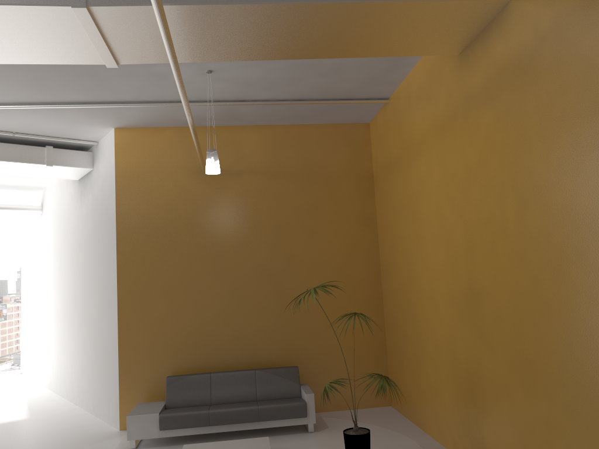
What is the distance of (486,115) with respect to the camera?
4602 millimetres

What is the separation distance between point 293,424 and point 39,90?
5.30 m

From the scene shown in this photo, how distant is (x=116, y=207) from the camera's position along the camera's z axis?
7851 mm

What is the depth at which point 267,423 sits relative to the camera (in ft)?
22.1

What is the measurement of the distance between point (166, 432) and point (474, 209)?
15.3 ft

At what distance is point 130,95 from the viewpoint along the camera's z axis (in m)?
6.71

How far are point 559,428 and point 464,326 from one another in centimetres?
158

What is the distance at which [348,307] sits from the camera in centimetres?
809

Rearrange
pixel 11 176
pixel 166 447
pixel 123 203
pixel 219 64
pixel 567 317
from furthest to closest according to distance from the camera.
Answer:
pixel 11 176 → pixel 123 203 → pixel 166 447 → pixel 219 64 → pixel 567 317

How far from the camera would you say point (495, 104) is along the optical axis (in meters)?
4.46

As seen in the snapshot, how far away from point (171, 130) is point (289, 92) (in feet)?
7.30

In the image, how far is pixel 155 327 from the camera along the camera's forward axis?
7.71m

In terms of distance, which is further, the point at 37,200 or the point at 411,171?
the point at 37,200

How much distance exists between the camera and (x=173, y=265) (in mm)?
7849

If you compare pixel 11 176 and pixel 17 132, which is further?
pixel 11 176

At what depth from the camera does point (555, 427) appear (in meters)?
3.80

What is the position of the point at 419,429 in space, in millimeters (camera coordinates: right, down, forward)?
(1534, 2636, 6650)

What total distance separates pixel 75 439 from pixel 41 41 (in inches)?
214

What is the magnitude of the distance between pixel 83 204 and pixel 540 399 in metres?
7.99

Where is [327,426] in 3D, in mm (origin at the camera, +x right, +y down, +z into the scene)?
(386, 2752, 7063)

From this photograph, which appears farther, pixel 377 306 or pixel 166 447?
pixel 377 306

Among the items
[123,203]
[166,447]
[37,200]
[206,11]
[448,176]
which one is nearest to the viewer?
[206,11]

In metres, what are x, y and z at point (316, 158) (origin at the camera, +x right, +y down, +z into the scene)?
(0.27, -1.06, 8.31)
